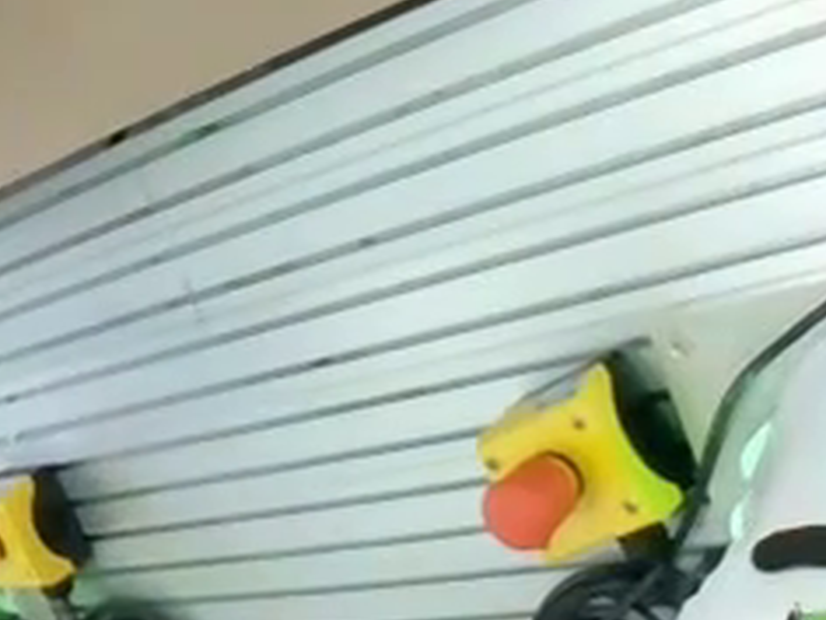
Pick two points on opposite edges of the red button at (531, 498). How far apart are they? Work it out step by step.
Real span ≈ 4.7 cm
Opposite edges: (502, 537), (562, 459)
Span in the image = √((562 - 502)² + (537 - 459)²) = 98 px
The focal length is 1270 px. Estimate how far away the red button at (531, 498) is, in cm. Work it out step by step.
Depth = focal length × real span / span in the image = 1270 × 4.7 / 98 = 60.9 cm
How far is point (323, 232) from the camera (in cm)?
70.4
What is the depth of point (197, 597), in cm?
89.1
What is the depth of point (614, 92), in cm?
58.6
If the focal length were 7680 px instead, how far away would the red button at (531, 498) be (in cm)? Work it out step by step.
Depth = focal length × real span / span in the image = 7680 × 4.7 / 98 = 368.3 cm
